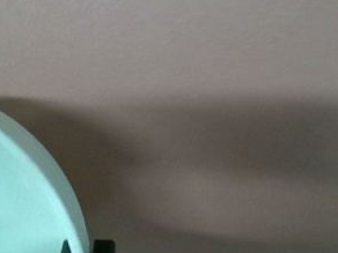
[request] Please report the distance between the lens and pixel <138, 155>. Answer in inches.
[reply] 7.6 inches
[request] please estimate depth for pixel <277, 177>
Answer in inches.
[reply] 7.5 inches
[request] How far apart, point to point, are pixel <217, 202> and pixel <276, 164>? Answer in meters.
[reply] 0.029 meters
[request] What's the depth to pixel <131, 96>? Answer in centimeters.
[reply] 18.9 centimeters
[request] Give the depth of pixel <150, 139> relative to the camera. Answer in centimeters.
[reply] 19.2 centimeters
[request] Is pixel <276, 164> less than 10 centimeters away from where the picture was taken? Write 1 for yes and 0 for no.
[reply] 0
